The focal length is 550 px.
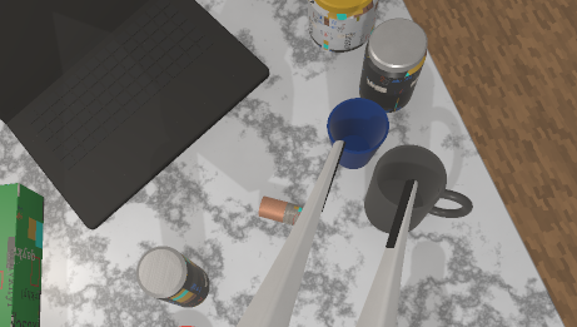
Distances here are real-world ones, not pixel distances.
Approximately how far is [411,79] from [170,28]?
0.337m

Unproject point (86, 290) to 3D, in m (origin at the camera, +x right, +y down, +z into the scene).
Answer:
(-0.256, 0.161, 0.659)

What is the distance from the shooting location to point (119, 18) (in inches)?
30.09

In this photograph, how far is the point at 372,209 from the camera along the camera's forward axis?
0.629 meters

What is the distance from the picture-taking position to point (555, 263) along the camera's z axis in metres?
1.578

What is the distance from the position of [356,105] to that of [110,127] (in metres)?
0.324

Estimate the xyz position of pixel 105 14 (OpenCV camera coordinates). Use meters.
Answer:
(-0.256, -0.210, 0.749)

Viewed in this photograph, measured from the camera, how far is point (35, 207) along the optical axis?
674 mm

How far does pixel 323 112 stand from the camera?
28.43 inches

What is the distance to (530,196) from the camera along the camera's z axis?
64.62 inches

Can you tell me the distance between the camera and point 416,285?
0.647 metres

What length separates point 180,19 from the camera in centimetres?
76.5
